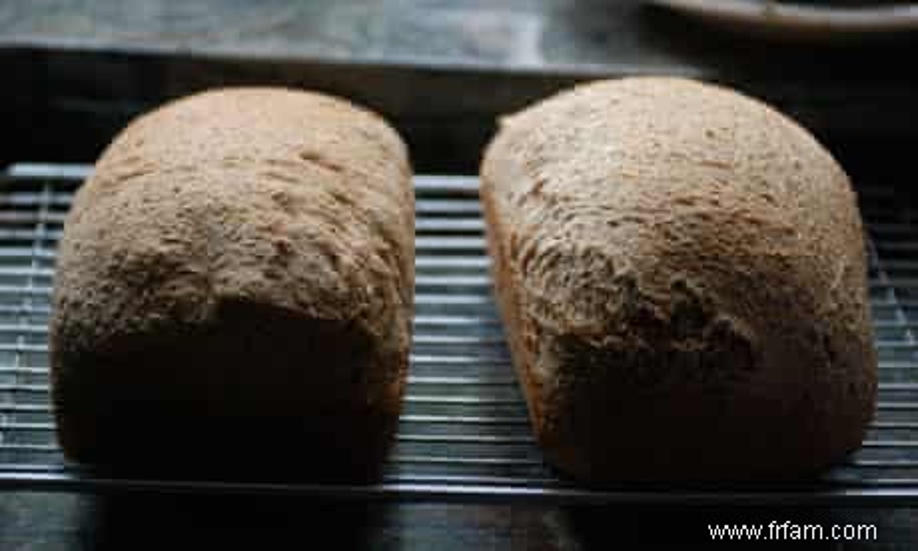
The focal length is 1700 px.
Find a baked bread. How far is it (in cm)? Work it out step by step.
Position in the image: (681, 286)
Opposite edges: (549, 98), (809, 474)
Size in the image = sqrt((809 - 549)^2 + (474 - 98)^2) = 457 px
Real size: about 16.0 cm
Depth = focal length * real size / size in the image = 1700 * 16.0 / 457 = 59.5 cm
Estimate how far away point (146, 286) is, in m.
0.58
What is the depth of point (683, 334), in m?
0.58
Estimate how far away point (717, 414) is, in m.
0.58
